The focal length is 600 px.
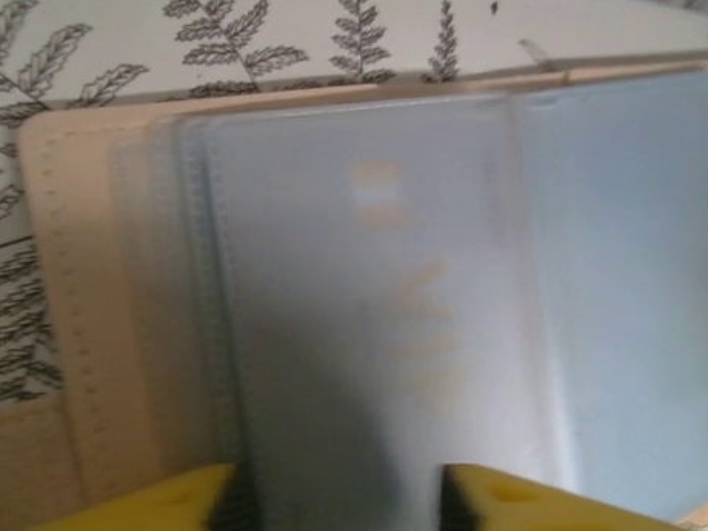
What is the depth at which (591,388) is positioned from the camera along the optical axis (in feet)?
0.40

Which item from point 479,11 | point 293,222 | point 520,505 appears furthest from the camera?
point 479,11

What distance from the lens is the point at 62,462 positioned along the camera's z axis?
3.47 inches

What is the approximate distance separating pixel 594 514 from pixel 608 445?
0.06 m

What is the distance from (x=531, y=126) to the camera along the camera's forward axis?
0.379ft

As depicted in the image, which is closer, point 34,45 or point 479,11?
point 34,45

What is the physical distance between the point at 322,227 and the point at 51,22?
5.2cm

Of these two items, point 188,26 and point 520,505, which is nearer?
point 520,505

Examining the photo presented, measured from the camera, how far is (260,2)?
0.10 metres

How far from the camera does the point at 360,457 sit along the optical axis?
3.98 inches

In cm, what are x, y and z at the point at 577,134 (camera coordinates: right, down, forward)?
(4.4, -2.6, 12.0)

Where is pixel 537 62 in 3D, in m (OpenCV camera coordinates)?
(0.039, -0.043, 0.127)

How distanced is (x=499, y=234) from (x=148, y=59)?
6.8 cm

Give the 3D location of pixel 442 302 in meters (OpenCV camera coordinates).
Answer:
(0.016, 0.007, 0.108)

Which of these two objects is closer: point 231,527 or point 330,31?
point 231,527

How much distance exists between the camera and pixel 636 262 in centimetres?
12.7

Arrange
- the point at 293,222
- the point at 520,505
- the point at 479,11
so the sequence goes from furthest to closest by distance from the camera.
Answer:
1. the point at 479,11
2. the point at 293,222
3. the point at 520,505

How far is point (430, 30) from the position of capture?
0.382 ft

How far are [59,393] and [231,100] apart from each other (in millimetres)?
54

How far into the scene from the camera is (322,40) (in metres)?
0.11

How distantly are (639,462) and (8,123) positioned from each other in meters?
0.14

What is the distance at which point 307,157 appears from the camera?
0.10 metres

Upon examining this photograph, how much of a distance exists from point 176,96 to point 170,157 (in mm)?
11
